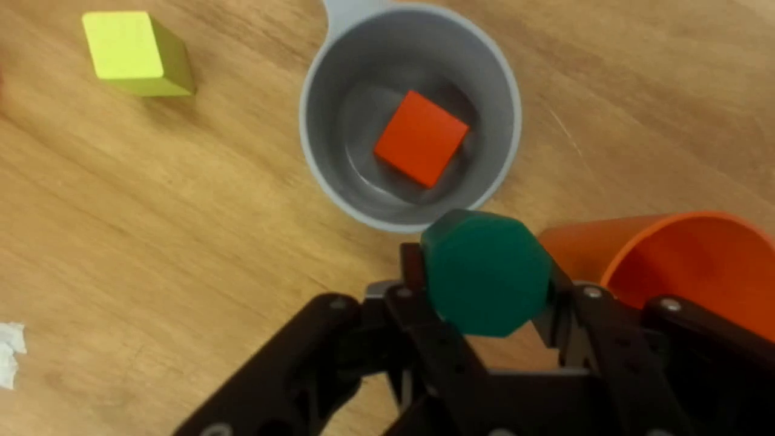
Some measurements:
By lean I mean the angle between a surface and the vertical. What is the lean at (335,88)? Around 8°.
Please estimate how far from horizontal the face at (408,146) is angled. Around 2°.
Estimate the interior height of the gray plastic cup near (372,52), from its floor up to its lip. Around 5.7 cm.
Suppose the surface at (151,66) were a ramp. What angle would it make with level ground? Around 0°.
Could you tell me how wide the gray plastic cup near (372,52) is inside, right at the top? Around 8.1 cm.
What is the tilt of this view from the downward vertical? Around 4°.
